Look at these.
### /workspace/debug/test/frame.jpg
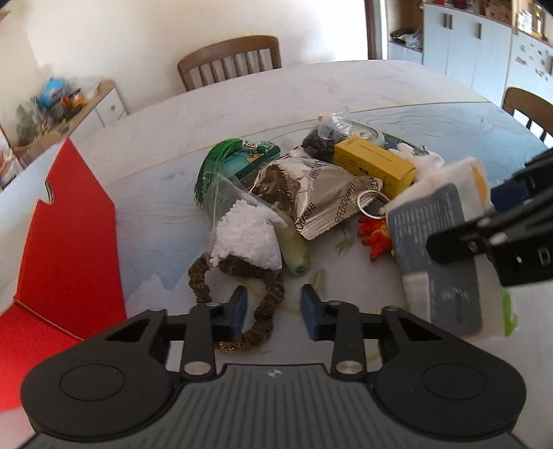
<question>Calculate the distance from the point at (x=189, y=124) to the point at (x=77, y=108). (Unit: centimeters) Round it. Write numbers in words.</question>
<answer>Seventy-five centimetres</answer>
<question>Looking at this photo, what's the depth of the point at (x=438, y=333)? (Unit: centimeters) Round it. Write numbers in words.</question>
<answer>Seven centimetres</answer>
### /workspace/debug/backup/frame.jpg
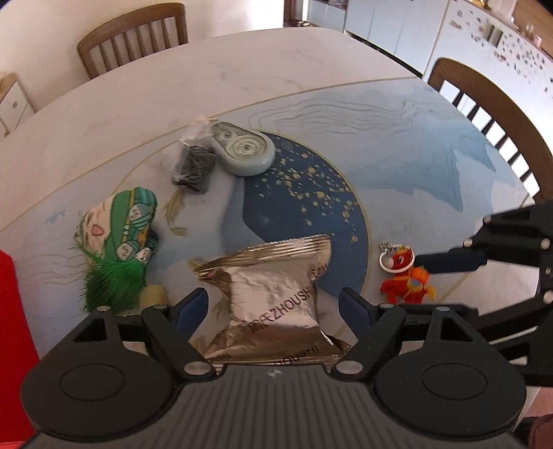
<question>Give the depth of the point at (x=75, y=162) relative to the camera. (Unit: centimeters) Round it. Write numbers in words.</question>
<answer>Twenty-five centimetres</answer>
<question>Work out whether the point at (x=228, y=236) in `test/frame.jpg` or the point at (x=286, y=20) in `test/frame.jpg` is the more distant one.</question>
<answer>The point at (x=286, y=20) in `test/frame.jpg`</answer>
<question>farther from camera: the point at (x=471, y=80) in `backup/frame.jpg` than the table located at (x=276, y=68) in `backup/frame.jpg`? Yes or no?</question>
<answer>Yes</answer>
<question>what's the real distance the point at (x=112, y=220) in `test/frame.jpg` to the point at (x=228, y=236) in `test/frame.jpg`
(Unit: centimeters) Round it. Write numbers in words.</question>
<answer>Seventeen centimetres</answer>
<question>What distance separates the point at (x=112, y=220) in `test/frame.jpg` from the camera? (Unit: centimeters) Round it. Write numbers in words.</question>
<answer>Twenty-five centimetres</answer>
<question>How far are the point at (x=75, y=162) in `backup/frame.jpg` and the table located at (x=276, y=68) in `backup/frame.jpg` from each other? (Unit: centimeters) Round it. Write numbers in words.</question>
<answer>Thirty-one centimetres</answer>
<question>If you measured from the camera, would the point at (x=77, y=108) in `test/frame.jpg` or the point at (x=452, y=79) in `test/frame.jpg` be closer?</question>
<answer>The point at (x=452, y=79) in `test/frame.jpg`</answer>
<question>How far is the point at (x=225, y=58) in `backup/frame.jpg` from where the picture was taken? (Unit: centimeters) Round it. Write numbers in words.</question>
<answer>Thirty-six centimetres</answer>
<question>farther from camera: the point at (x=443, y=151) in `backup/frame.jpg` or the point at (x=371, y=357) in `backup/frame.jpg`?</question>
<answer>The point at (x=443, y=151) in `backup/frame.jpg`</answer>
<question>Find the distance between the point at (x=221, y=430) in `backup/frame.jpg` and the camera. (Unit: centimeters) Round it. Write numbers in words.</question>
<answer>Four centimetres</answer>
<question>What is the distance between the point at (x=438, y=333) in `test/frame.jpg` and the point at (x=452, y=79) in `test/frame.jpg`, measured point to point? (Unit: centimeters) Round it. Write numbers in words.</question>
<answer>Sixty-two centimetres</answer>
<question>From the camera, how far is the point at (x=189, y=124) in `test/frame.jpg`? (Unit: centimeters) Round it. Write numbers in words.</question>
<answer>Thirty-nine centimetres</answer>
